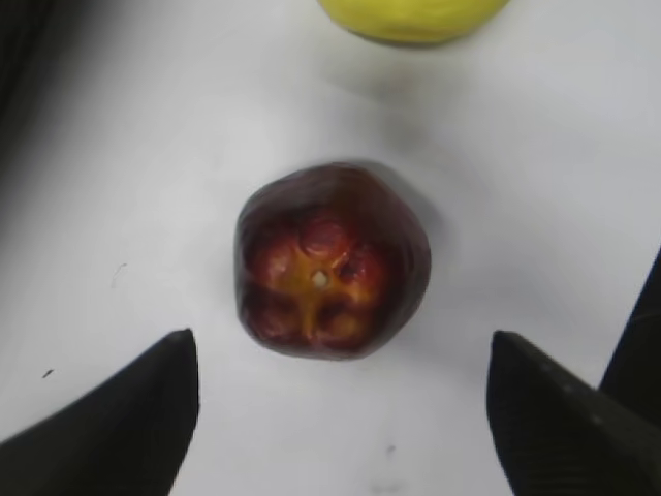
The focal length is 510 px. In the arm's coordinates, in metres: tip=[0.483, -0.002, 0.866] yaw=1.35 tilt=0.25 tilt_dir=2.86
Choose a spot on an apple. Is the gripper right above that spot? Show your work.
Apple: at (329, 258)
Where the gripper would land: (338, 337)
Gap right in the image ≈ -0.003 m
Gap up in the image ≈ 0.022 m
Image right, in the arm's axes = (cos(yaw), sin(yaw)) = (cos(1.35), sin(1.35)) = (0.219, 0.976)
Image up, in the arm's axes = (-sin(yaw), cos(yaw)) = (-0.976, 0.219)
Move = gap right × image right + gap up × image up = -0.003 × (0.219, 0.976) + 0.022 × (-0.976, 0.219) = (-0.022, 0.002) m
Target = tip + move = (0.483, -0.002) + (-0.022, 0.002) = (0.461, 0.000) m
Distance to move = √((-0.022)² + 0.002²) = 0.022 m
Lined up (within 0.02 m)? 0.022 ≥ 0.02, so no
